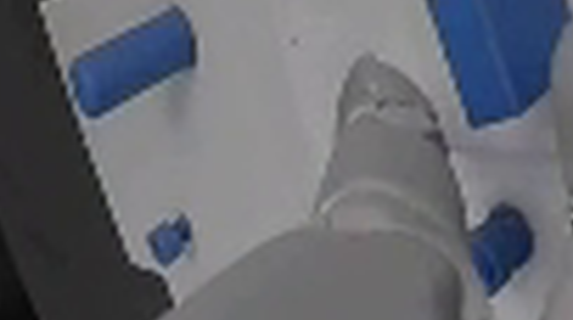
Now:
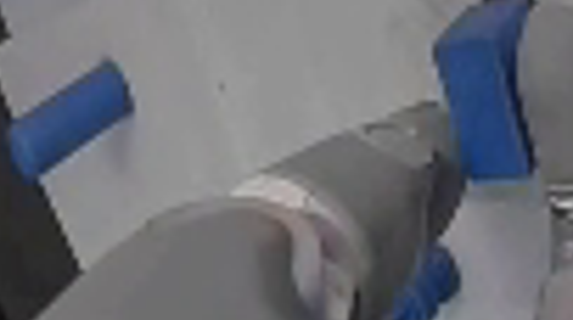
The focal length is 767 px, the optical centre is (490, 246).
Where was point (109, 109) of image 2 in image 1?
[170, 58]
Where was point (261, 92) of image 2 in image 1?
[336, 47]
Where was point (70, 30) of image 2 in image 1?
out of view
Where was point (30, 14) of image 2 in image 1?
out of view
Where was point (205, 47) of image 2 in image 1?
out of view
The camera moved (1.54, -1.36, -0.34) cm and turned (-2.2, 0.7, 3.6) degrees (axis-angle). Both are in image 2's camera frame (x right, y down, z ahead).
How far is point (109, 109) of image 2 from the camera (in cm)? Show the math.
Same point in image 1: (170, 58)
Lens distortion: too large to triangulate
Estimated depth ≈ 21.2 cm
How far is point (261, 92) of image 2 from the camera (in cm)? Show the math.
Same point in image 1: (336, 47)
Lens distortion: too large to triangulate
Estimated depth ≈ 19.4 cm
